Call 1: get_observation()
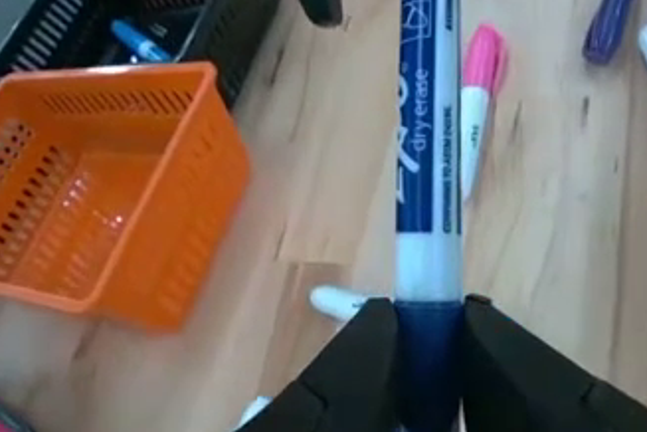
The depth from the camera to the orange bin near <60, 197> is 35 cm.
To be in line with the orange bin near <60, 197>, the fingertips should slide 18 cm left.
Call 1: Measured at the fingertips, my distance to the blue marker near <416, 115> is 4 cm.
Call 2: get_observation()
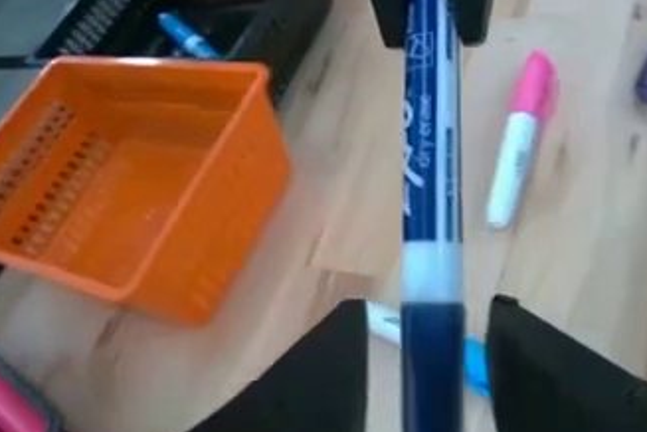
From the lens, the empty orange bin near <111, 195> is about 34 cm away.
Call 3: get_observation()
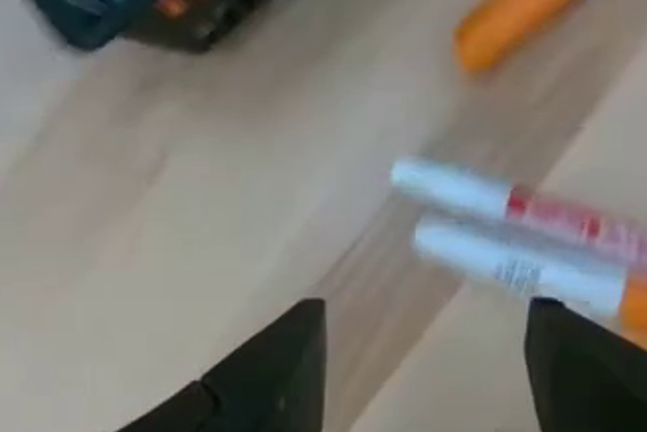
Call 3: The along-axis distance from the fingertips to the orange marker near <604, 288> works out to 4 cm.
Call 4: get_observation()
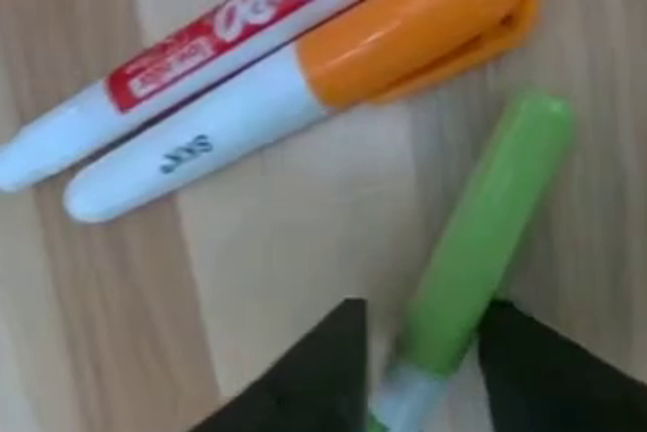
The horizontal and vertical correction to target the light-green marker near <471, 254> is 0 cm right and 2 cm up.
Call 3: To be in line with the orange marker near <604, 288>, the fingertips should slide 4 cm right.
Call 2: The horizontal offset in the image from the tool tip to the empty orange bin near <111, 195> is 15 cm left.
